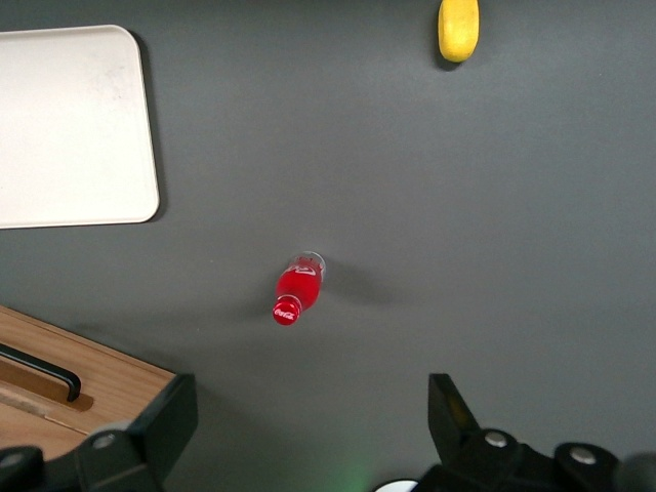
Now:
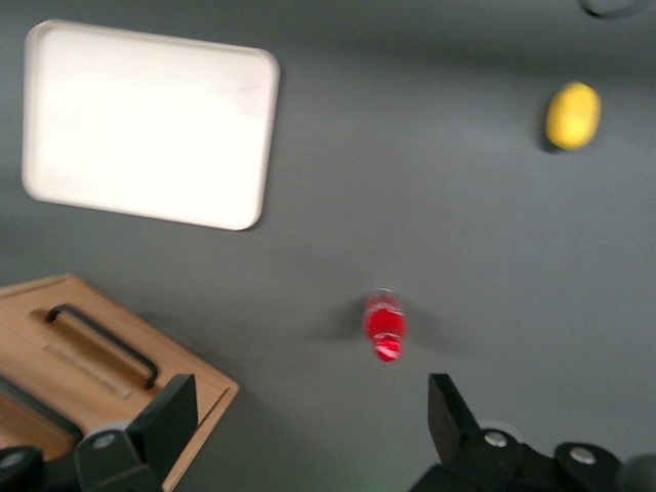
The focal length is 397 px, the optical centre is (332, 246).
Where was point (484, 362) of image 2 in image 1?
[427, 305]
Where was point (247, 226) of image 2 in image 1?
[152, 215]
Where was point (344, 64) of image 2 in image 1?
[208, 21]
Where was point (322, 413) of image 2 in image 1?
[275, 390]
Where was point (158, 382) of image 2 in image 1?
[86, 392]
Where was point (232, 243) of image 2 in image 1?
[141, 236]
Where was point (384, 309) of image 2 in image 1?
[294, 271]
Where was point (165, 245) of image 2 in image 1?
[76, 253]
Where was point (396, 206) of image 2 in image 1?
[298, 162]
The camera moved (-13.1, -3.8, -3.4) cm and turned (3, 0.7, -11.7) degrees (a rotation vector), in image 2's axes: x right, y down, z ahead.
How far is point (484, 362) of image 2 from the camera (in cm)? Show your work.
Same point in image 1: (427, 305)
Lens distortion: small
Without the rotation = (427, 305) rotated by (-3, -0.7, 11.7) degrees = (407, 344)
Parallax in x = 407 − 484 = -77 px
Pixels from centre = 407 − 332 = 75 px
Depth = (focal length × move right − pixels from centre × move ahead) / parallax = (397 × (-13.1) − 75 × (-3.4)) / (-77) = (-5200.7 − (-255)) / (-77) = -4945.7 / (-77) = 64.2 cm
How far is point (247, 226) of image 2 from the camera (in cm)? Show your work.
Same point in image 1: (152, 215)
Lens distortion: small
Without the rotation = (152, 215) rotated by (-3, -0.7, 11.7) degrees = (155, 199)
Parallax in x = 155 − 247 = -92 px
Pixels from centre = 155 − 332 = -177 px
Depth = (focal length × move right − pixels from centre × move ahead) / parallax = (397 × (-13.1) − (-177) × (-3.4)) / (-92) = (-5200.7 − 601.8) / (-92) = -5802.5 / (-92) = 63.1 cm
